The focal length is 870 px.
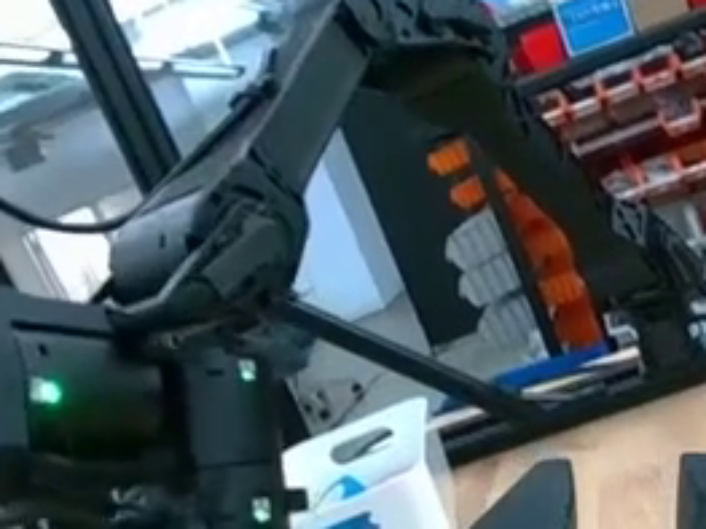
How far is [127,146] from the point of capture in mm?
797

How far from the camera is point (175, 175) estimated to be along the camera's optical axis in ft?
1.524

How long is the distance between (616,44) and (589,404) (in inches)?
66.89

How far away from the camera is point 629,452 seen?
0.638 meters

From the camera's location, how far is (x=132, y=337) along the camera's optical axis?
36.5 centimetres

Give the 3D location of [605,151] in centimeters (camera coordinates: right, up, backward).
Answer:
(68.6, 31.0, -231.3)

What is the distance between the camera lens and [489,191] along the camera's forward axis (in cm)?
278.1

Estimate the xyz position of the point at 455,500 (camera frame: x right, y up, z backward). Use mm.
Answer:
(81, -187, -675)

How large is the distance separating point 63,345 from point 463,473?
47.9 cm

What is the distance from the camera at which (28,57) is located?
475.6 centimetres

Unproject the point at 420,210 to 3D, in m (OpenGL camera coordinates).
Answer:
(0.315, 0.238, -3.959)

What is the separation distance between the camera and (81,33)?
792mm

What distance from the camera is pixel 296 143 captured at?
0.452 m

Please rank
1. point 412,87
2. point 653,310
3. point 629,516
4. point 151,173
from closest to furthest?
1. point 629,516
2. point 412,87
3. point 653,310
4. point 151,173

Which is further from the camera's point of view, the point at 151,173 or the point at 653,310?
the point at 151,173

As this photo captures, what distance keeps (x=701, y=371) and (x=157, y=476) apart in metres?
0.510

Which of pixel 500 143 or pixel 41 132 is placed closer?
pixel 500 143

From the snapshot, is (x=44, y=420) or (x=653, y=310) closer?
(x=44, y=420)

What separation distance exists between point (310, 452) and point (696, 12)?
1.827 metres

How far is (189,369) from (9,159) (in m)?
4.902

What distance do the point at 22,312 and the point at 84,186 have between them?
15.340 feet

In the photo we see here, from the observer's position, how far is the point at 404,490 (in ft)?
1.850

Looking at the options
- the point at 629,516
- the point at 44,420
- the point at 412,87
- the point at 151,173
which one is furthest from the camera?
the point at 151,173
